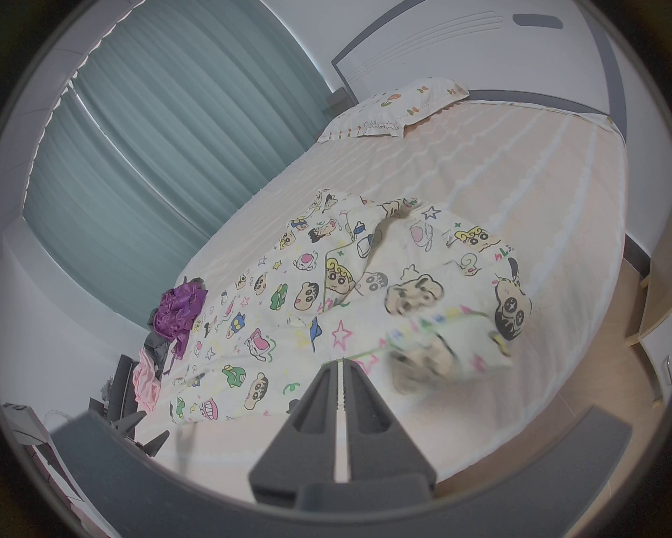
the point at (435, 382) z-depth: 118 mm
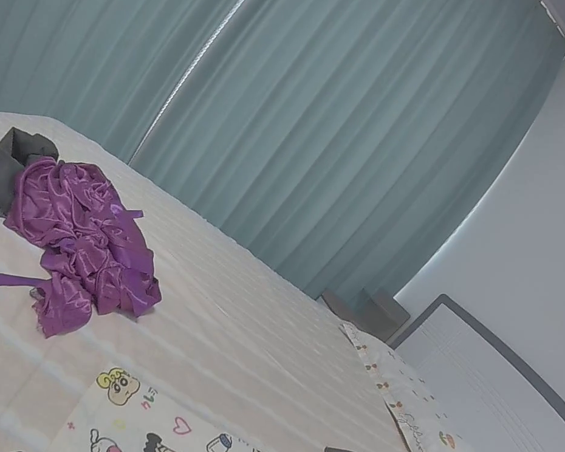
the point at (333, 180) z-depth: 1691 mm
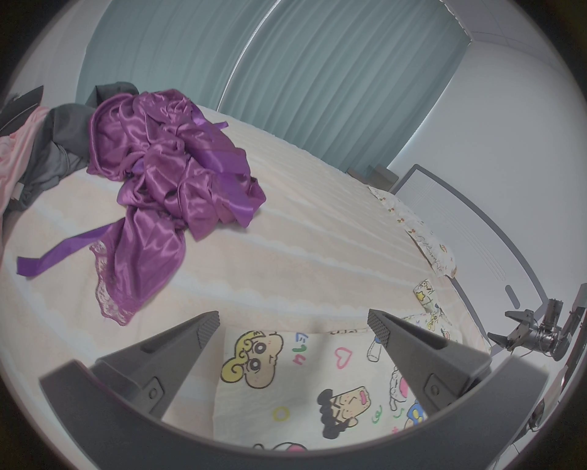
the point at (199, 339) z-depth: 68 mm
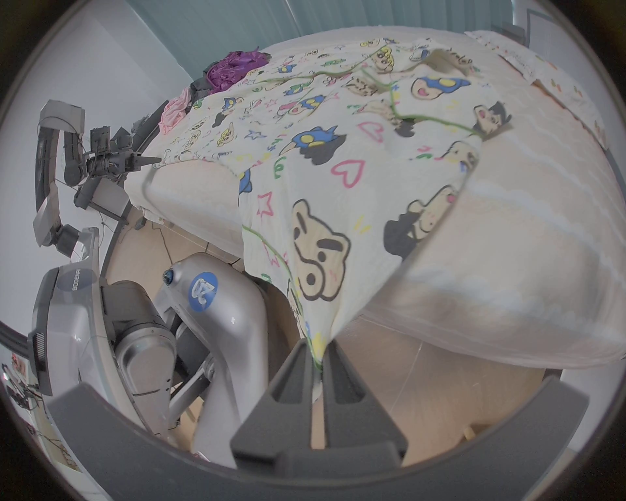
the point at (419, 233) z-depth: 87 mm
